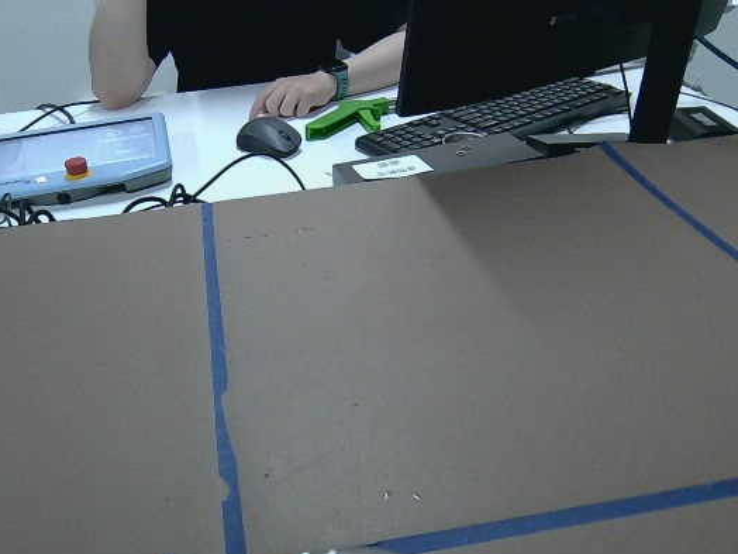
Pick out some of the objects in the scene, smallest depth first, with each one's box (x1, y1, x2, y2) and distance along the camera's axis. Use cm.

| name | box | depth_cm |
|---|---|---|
| black computer monitor | [396, 0, 727, 142] | 64.4 |
| black computer mouse | [237, 117, 303, 158] | 95.3 |
| black keyboard | [355, 78, 627, 156] | 96.1 |
| green clamp | [306, 97, 393, 140] | 102.2 |
| dark wristwatch | [320, 59, 349, 100] | 109.9 |

